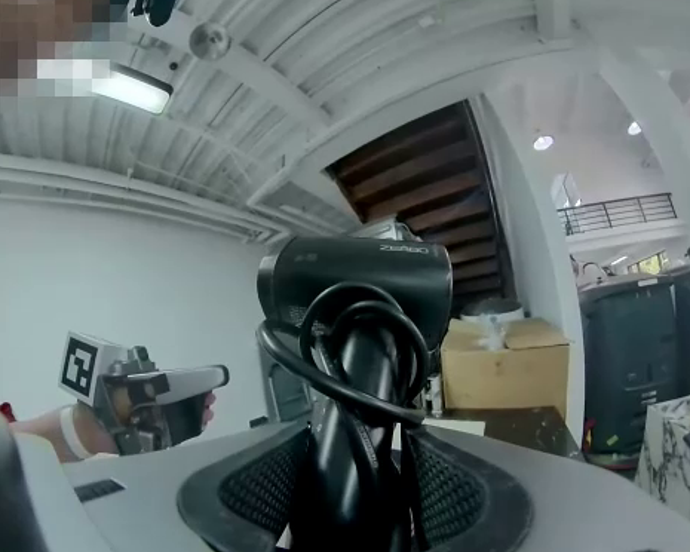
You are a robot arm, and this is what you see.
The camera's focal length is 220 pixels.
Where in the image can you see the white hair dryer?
Can't see any white hair dryer.
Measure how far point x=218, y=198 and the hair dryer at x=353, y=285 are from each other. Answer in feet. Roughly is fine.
~9 feet.
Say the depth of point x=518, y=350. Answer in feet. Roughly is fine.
~2 feet.
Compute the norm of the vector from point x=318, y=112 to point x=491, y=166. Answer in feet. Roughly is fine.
~5 feet.
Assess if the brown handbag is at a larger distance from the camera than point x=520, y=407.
Not in the image.
